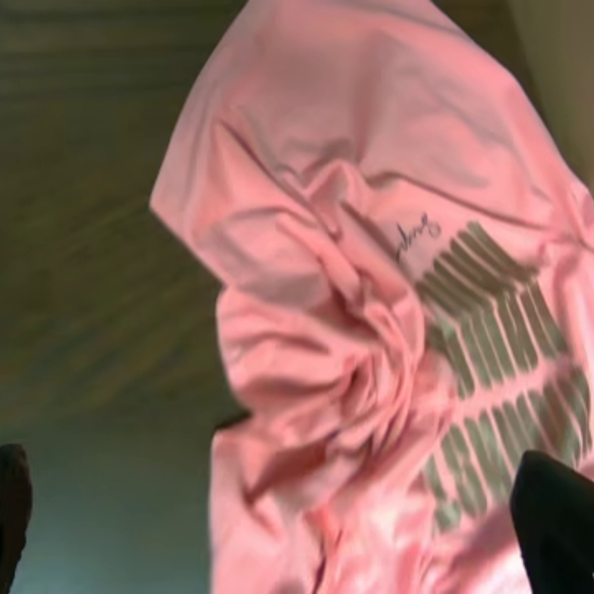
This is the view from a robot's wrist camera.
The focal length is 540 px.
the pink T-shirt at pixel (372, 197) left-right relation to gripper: Right.
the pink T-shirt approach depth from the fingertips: 29 cm.
